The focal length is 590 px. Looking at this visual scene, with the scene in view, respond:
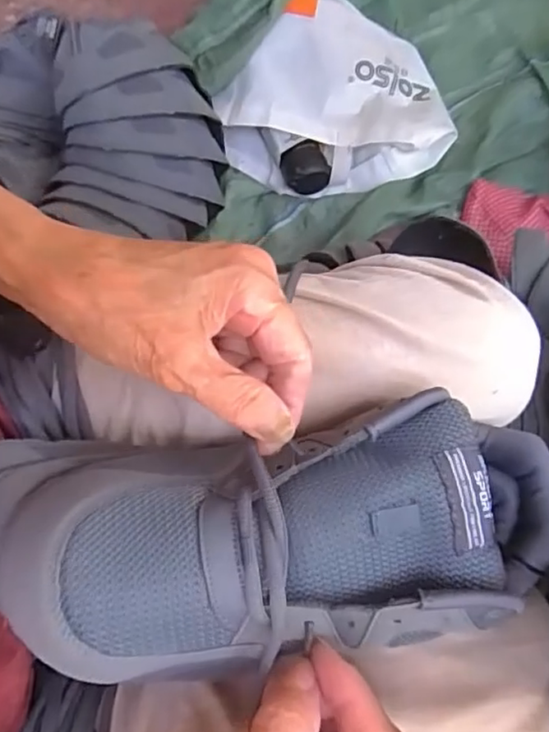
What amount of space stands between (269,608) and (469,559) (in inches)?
3.40

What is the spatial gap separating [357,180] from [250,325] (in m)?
0.593

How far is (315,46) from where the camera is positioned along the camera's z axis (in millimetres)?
750

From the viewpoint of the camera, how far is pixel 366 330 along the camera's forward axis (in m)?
0.305

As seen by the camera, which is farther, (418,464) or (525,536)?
(525,536)

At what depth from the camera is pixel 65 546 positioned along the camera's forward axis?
0.227 metres

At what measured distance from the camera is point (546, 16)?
2.711 ft

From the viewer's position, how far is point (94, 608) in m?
0.226

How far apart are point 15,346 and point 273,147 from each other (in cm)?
55.1

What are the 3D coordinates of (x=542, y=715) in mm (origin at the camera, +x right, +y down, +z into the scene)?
(122, 159, 259)

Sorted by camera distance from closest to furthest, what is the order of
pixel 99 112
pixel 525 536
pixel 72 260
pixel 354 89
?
pixel 72 260 → pixel 525 536 → pixel 99 112 → pixel 354 89

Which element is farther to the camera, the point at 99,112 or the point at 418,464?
the point at 99,112

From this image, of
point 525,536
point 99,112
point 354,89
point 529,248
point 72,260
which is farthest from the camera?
point 354,89

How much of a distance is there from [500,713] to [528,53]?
870mm

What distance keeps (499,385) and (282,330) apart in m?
0.130

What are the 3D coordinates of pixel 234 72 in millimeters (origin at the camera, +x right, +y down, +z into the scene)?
(-49, -378, 758)

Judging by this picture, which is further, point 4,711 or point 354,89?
point 354,89

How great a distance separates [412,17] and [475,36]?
9.8 centimetres

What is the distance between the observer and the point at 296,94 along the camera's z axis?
2.474 feet

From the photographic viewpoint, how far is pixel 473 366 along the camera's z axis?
0.297m

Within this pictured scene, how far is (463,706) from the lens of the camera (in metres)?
0.257

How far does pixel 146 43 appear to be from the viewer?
60.8 centimetres

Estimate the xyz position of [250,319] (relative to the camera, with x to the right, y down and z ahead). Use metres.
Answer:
(-0.009, -0.020, 0.245)
